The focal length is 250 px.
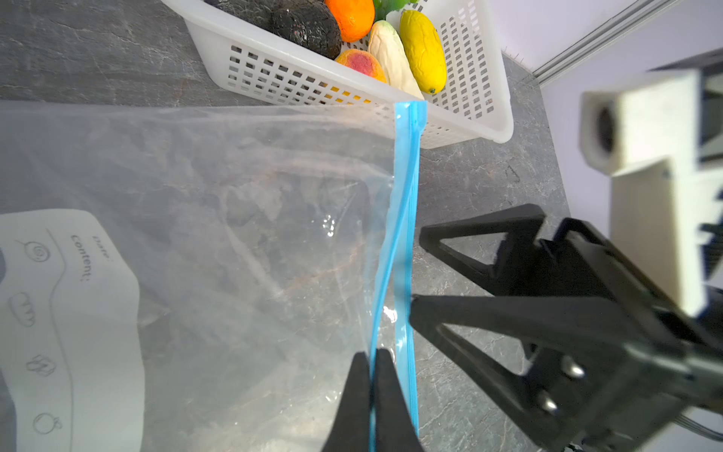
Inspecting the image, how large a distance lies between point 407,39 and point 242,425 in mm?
447

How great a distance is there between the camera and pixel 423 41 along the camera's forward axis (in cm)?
34.9

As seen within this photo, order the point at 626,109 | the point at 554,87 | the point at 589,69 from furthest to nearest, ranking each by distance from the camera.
1. the point at 554,87
2. the point at 589,69
3. the point at 626,109

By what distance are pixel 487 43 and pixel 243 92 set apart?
315 mm

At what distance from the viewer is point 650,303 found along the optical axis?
3.91 inches

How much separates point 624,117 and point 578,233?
88mm

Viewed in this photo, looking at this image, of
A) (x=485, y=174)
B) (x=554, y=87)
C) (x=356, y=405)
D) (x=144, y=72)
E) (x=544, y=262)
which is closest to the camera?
(x=356, y=405)

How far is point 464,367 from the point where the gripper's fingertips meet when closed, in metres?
0.057

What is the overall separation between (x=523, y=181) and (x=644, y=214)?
0.461m

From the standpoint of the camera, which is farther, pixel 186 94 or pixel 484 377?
pixel 186 94

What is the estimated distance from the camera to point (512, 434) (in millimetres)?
344

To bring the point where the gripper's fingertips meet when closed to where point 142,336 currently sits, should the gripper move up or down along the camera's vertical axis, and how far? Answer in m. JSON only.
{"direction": "down", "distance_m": 0.023}

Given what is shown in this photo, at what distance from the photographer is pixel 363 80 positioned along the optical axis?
0.635 ft

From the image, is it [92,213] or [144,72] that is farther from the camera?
[144,72]

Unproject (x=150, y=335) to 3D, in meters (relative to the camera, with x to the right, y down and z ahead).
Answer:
(-0.152, 0.074, 0.178)

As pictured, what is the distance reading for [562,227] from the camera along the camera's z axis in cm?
16.7

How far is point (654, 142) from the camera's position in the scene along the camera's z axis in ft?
0.291

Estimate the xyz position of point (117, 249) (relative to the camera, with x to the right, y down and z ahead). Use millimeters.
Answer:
(-175, 18, 178)

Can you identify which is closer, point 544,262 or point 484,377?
point 484,377

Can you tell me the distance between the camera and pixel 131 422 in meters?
0.164

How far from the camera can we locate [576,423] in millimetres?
99

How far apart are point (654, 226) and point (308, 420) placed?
257 millimetres

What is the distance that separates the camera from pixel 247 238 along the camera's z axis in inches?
8.75

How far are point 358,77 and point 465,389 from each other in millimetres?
348

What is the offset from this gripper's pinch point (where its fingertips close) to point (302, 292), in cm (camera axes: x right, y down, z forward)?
(-5.9, 0.9, 14.3)

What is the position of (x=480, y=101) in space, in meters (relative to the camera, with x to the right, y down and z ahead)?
(0.150, -0.149, 0.335)

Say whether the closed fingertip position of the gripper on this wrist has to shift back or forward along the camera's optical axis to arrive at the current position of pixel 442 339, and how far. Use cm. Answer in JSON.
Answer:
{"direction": "forward", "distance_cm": 2.8}
